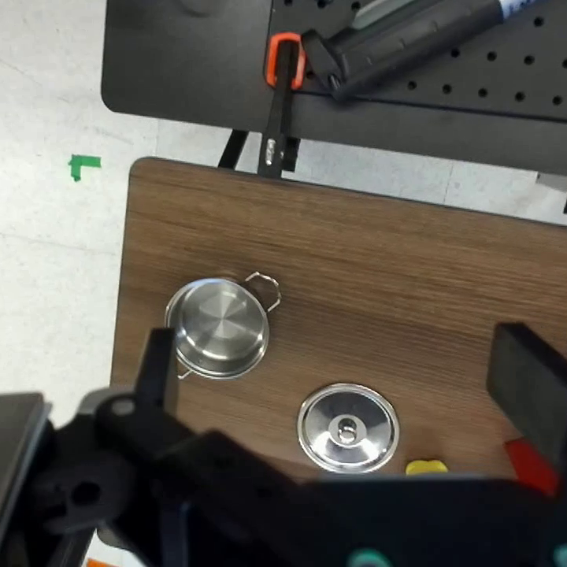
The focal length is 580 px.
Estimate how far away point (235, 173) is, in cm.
53.8
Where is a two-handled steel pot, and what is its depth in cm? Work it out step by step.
Pixel: (220, 327)
Edge pixels: (217, 278), (217, 379)
Apparent size = 379 - 278 = 101 px
Physical size ≈ 10.1 cm
Depth = focal length * physical size / apparent size = 580 * 10.1 / 101 = 58.0 cm
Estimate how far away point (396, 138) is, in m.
0.484
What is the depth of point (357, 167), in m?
1.208
